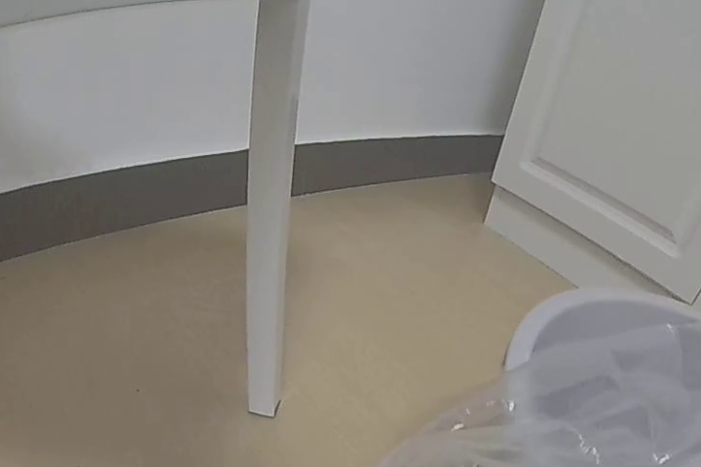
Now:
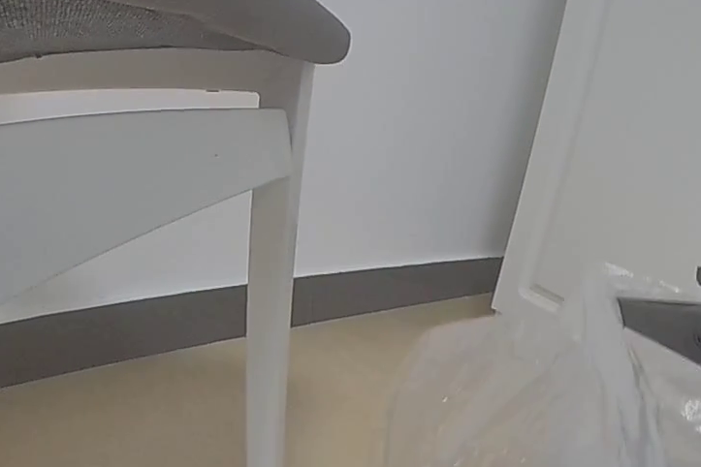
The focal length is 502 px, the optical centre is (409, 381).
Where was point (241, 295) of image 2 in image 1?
[238, 154]
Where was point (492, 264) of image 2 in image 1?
[492, 140]
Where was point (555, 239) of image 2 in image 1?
[561, 112]
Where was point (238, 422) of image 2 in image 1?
[234, 287]
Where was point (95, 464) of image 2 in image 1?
[88, 330]
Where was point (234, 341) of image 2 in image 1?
[228, 208]
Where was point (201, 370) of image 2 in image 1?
[194, 238]
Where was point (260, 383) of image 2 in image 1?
[261, 222]
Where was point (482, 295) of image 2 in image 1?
[482, 171]
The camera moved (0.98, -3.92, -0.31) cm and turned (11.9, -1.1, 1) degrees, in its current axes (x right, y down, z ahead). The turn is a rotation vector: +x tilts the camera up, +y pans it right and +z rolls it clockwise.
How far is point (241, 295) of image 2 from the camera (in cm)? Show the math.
Same point in image 1: (238, 154)
Lens distortion: too large to triangulate
Estimated depth ≈ 76.6 cm
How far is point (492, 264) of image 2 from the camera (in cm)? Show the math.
Same point in image 1: (492, 140)
Lens distortion: too large to triangulate
Estimated depth ≈ 113.3 cm
